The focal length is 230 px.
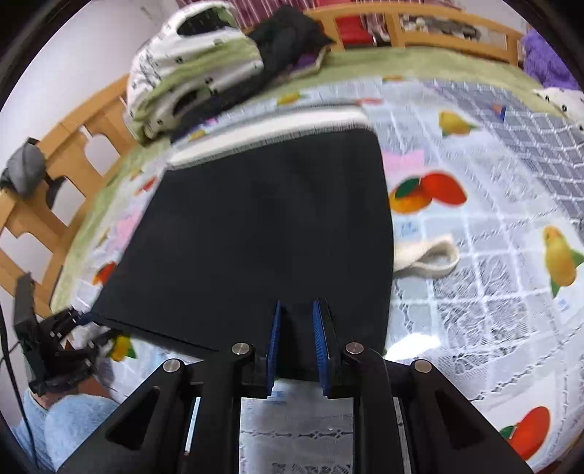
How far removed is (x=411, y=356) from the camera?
0.119m

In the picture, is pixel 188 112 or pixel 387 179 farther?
pixel 188 112

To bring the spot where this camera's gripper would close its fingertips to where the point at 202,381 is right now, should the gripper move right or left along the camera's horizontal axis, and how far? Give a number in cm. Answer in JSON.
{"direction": "left", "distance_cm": 3.4}

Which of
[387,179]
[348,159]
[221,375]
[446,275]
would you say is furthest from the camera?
[387,179]

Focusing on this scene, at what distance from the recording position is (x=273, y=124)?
22.7 centimetres

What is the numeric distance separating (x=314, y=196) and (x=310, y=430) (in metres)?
0.167

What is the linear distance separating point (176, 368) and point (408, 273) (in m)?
0.156

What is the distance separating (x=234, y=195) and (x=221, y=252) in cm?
6.1

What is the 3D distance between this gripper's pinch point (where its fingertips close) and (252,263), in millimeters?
50

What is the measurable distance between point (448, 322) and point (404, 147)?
0.210m

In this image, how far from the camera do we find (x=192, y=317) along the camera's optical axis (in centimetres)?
14.7

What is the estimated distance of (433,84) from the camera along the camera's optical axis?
33.0 cm

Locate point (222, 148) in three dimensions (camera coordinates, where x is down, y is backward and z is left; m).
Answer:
(-0.124, -0.252, 0.092)

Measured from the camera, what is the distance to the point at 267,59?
49.6 cm

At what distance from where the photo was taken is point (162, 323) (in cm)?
15.0

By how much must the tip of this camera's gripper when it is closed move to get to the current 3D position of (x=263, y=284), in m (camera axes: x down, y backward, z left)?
(-0.013, -0.017, 0.023)

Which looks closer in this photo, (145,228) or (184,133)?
(145,228)

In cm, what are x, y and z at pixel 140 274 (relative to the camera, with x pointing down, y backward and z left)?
(2.8, -19.4, 16.4)

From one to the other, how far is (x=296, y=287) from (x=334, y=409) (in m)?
0.085

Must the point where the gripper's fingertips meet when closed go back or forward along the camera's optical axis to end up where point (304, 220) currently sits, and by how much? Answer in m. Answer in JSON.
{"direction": "forward", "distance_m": 0.032}

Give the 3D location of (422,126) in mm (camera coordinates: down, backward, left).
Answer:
(-172, -247, -178)

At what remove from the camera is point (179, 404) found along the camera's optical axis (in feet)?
0.171

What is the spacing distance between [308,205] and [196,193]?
0.142m

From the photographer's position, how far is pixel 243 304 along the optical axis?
14.2 cm

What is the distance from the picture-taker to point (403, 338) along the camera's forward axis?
0.127m

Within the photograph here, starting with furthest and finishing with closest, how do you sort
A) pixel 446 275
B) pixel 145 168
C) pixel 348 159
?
pixel 145 168
pixel 348 159
pixel 446 275

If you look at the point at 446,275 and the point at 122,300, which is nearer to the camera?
the point at 446,275
